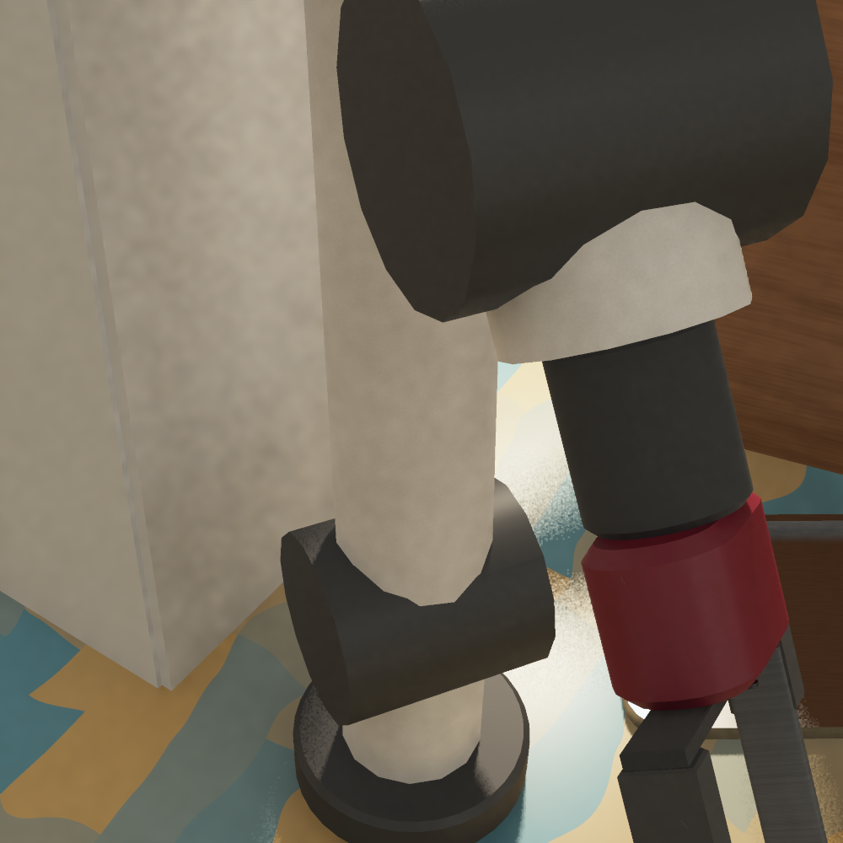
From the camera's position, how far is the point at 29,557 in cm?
93.5

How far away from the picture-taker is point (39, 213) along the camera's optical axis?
71.5cm

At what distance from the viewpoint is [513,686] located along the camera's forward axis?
0.900m

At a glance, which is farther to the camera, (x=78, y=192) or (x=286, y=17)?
(x=286, y=17)

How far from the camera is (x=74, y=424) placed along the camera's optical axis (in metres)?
0.808

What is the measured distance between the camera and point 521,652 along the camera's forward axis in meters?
0.777

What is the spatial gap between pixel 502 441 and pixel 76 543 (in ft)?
1.160

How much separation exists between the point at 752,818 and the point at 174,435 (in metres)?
0.404

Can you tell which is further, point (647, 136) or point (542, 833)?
point (542, 833)

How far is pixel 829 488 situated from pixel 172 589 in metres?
0.489

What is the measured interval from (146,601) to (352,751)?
152mm

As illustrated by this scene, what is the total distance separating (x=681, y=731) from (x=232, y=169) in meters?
0.434

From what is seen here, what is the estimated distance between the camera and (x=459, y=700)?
0.807m

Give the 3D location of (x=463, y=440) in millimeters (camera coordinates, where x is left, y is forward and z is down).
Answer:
(-19, 688, 9)

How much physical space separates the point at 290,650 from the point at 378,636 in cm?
23.3

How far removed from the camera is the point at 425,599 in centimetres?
74.2

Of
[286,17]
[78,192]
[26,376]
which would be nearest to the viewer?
[78,192]

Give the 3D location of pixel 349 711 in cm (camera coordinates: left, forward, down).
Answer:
(3.7, 75.1, 14.7)

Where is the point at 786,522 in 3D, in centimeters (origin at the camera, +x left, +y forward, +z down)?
(-25.6, 103.8, 7.1)

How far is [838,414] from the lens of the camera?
1.057 m

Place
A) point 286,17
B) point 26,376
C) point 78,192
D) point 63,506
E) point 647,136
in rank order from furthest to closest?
point 63,506 → point 26,376 → point 286,17 → point 78,192 → point 647,136

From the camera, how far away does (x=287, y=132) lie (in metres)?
0.795
